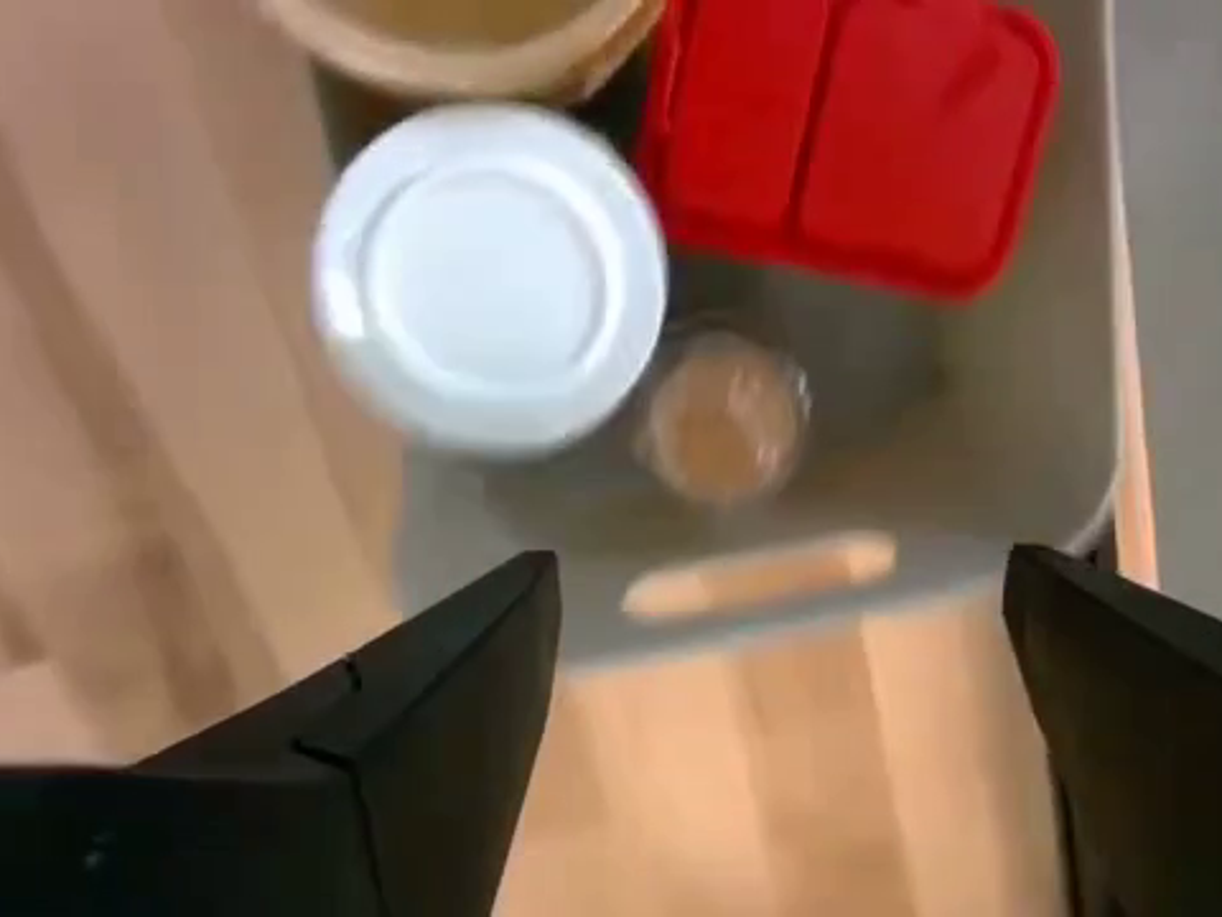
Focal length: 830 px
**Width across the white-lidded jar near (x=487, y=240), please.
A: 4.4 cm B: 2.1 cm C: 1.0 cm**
A

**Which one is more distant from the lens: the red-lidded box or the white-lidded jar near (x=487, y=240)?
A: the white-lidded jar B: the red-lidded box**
B

